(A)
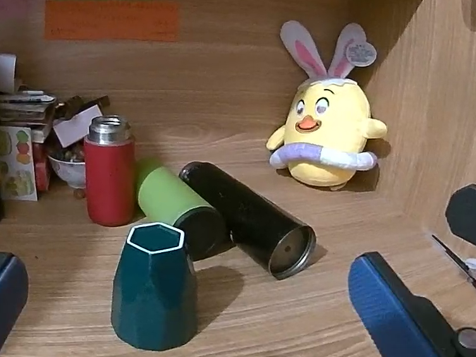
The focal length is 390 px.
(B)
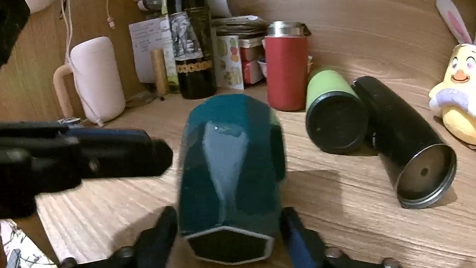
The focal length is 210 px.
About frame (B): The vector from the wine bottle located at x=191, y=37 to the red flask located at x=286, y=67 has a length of 0.169 metres.
